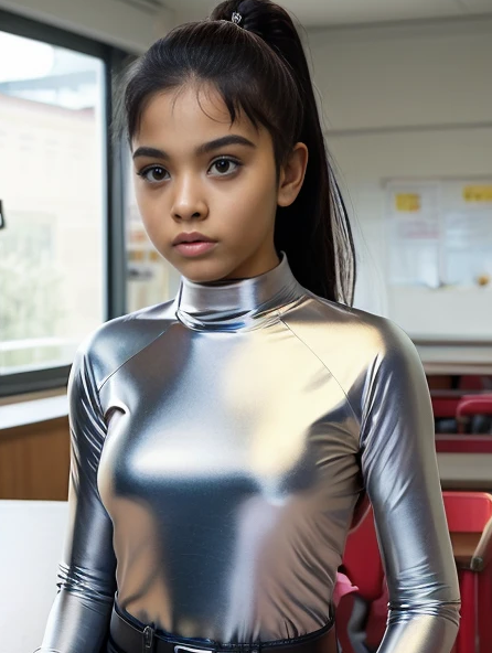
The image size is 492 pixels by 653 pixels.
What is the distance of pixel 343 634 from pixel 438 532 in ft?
3.77

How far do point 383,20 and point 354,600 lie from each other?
15.8 ft

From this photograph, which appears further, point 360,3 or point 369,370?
point 360,3

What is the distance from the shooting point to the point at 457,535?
216cm

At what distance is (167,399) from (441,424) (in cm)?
333

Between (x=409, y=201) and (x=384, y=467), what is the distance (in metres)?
5.63

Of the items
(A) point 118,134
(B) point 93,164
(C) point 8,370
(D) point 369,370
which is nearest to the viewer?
(D) point 369,370

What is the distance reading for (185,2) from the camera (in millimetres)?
5644

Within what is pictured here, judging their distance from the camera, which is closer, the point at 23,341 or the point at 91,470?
the point at 91,470

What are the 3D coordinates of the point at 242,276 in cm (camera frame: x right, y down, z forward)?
(0, -5, 106)

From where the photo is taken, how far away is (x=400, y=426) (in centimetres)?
96

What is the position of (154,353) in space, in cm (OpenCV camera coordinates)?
(-9, 3, 107)

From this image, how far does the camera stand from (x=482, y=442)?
3134mm

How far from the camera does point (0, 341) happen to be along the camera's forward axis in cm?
467

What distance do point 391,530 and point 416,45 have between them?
18.5 feet

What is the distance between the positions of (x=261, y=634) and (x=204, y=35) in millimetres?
588

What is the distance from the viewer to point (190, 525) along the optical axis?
3.19 feet

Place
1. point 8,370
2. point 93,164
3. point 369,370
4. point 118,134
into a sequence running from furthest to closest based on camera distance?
point 93,164 > point 8,370 > point 118,134 > point 369,370

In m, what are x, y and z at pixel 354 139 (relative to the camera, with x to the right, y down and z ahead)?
(0.67, -1.16, 6.39)

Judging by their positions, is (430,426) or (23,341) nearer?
(430,426)

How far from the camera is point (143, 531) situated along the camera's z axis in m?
0.99

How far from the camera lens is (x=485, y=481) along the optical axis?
2562mm

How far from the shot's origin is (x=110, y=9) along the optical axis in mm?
5164
